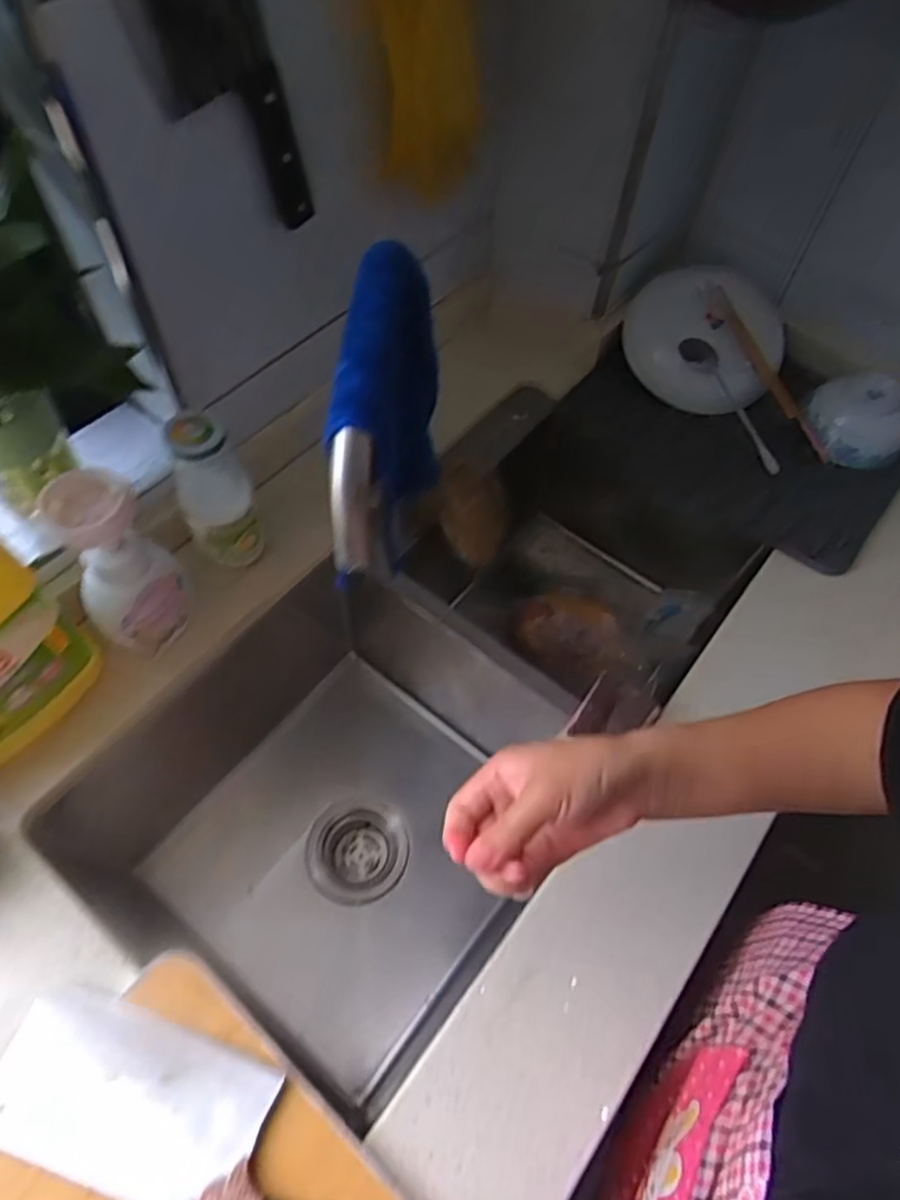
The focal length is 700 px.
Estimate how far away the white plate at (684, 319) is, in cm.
80.8
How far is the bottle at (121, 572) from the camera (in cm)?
56.8
